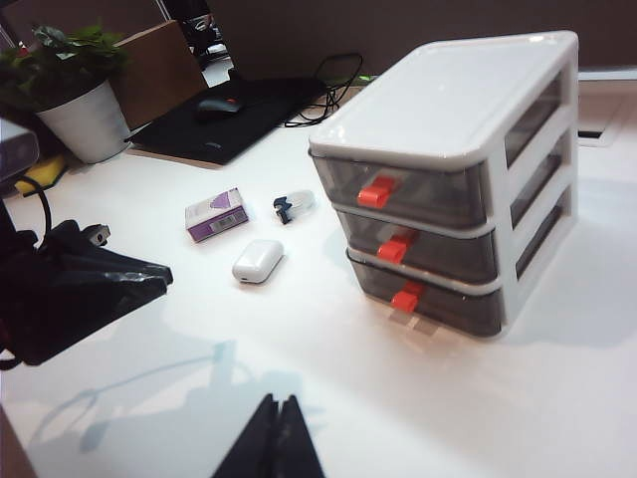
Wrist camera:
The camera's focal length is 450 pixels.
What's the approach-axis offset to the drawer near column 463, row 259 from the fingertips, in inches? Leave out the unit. 7.2
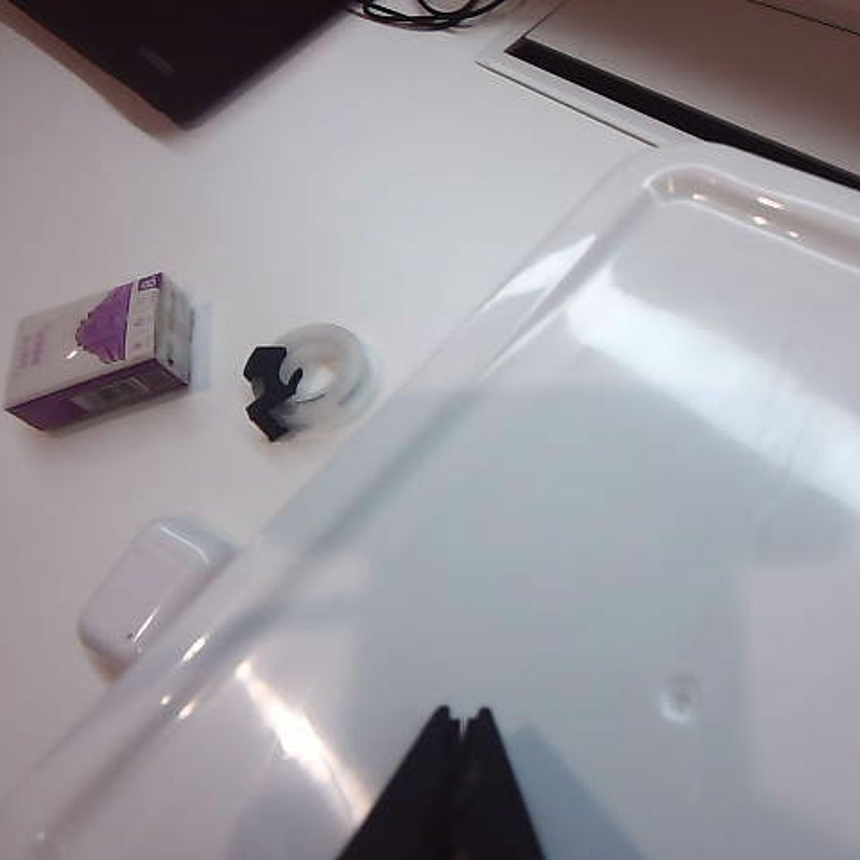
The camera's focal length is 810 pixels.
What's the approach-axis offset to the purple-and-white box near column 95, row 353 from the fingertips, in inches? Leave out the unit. 10.4
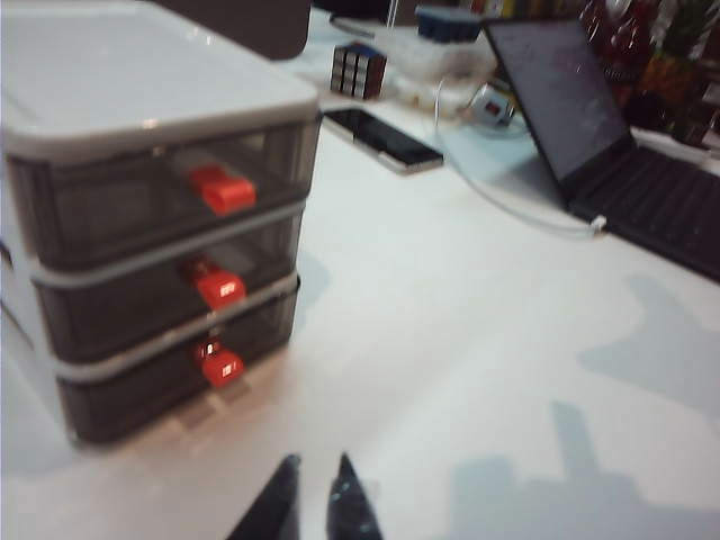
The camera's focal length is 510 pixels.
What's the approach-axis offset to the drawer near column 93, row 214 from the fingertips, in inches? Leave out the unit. 3.9
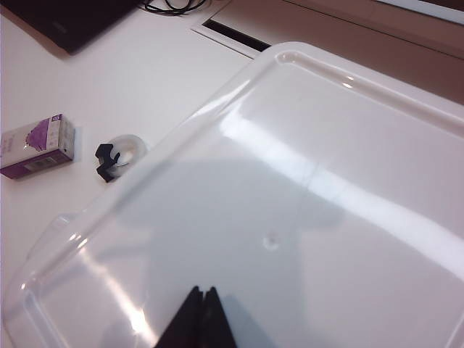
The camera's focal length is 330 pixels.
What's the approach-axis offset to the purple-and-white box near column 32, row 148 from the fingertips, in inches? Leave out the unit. 10.1
